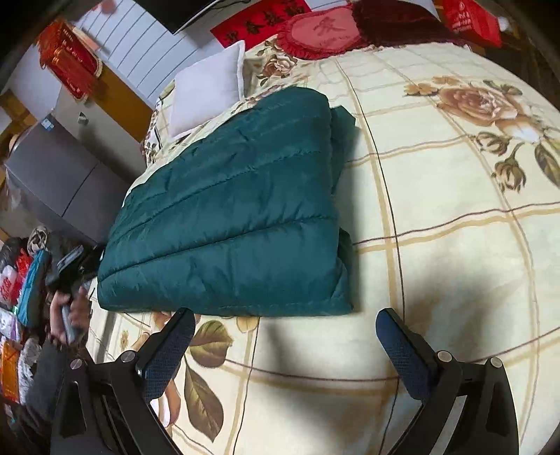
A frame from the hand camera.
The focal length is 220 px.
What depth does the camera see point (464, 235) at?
Depth: 10.9 centimetres.
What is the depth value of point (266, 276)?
The depth is 12.2 centimetres.
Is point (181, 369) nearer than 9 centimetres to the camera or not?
nope
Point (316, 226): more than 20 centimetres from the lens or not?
nope
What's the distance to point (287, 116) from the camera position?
I'd say 17.0 centimetres.
